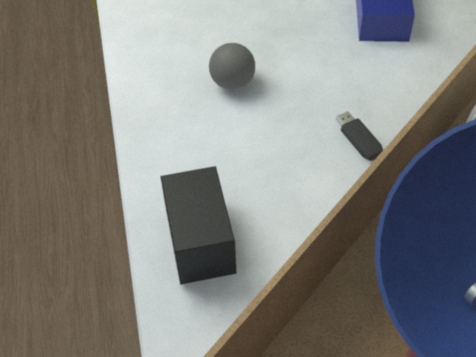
physical length of the box @ (198, 224): 7.7 cm
grip width for the ball: 3.8 cm
width of the box @ (198, 224) in scene: 4.1 cm
the plug or the box @ (198, 224) nearer camera: The box
